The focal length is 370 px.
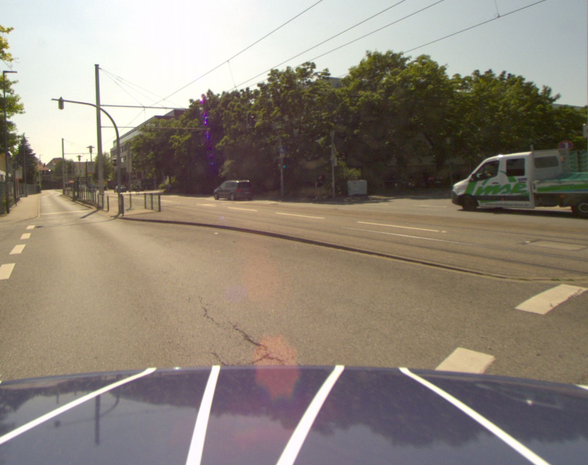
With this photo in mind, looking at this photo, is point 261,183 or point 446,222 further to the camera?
point 261,183

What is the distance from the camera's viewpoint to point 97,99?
2257 cm

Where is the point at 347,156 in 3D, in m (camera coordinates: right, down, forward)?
(4.21, -6.46, 31.96)

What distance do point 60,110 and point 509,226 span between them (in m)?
19.7

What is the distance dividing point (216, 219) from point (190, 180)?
111ft

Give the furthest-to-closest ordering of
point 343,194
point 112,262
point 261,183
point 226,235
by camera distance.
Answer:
point 261,183 → point 343,194 → point 226,235 → point 112,262

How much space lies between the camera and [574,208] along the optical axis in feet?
45.8

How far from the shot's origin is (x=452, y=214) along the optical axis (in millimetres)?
16457

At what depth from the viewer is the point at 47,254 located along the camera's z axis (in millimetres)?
8604

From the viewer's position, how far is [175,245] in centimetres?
985

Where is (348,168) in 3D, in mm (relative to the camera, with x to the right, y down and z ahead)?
(4605, -5834, 34571)

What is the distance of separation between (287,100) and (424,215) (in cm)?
1523

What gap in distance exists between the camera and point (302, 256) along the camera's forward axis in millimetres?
8351

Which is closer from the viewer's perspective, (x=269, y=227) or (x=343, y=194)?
(x=269, y=227)

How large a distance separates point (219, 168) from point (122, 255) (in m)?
37.1

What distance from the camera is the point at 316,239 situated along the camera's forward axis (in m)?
10.2

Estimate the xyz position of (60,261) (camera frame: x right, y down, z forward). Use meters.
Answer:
(-5.42, 0.74, 7.71)

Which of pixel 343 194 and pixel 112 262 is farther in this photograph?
pixel 343 194

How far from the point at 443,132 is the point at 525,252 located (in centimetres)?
2565

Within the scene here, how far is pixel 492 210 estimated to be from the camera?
627 inches

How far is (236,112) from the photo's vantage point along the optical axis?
1396 inches

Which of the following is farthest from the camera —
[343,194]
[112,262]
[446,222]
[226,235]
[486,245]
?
[343,194]

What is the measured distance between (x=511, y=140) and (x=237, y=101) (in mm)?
29436
